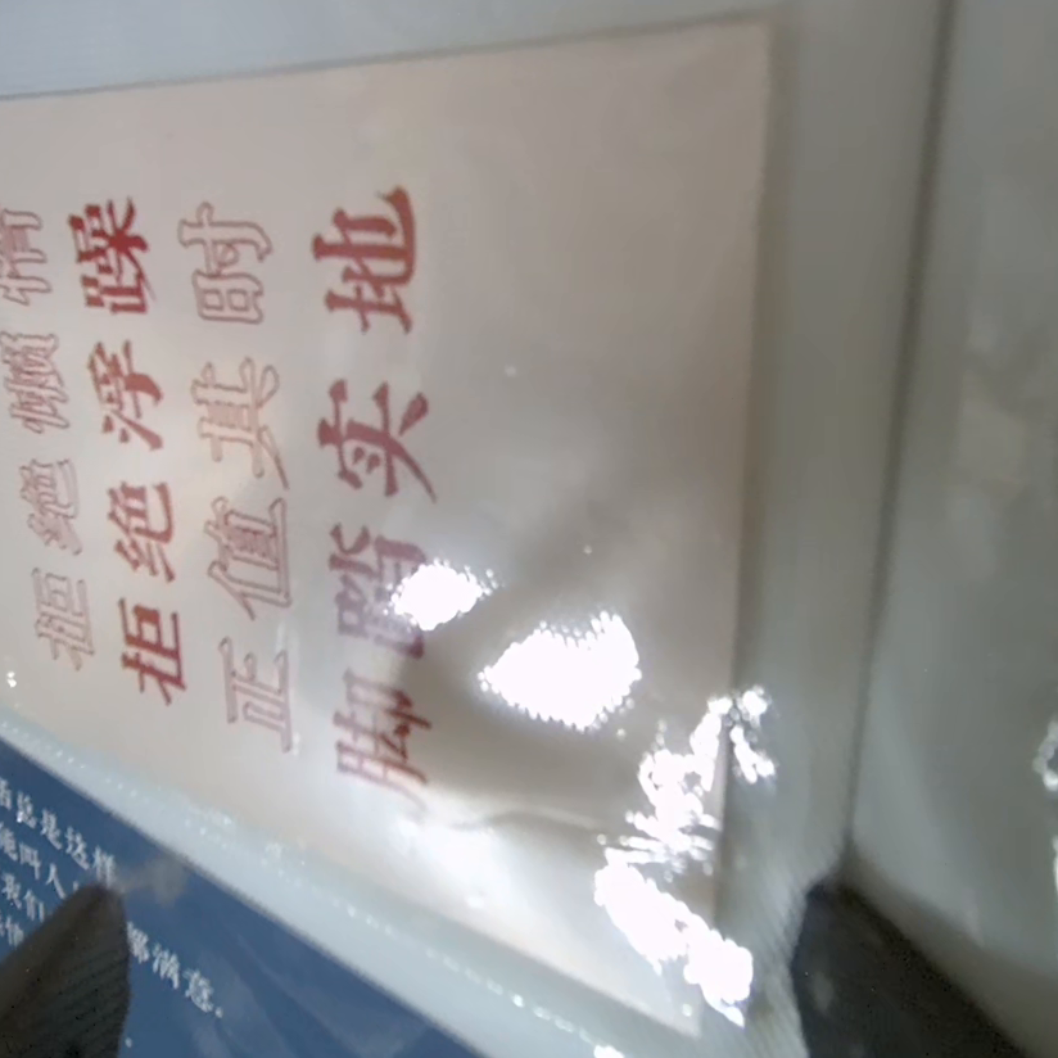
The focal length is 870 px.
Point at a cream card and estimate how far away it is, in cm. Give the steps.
Location: (328, 337)
Opposite edges: (300, 72), (385, 885)
Apparent size = sqrt((385 - 300)**2 + (885 - 72)**2) = 817 px
Actual size ~ 8.9 cm
Distance = focal length * actual size / apparent size = 870 * 8.9 / 817 = 9.5 cm
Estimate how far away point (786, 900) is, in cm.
8.2
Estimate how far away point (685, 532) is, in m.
0.077
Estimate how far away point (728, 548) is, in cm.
7.5
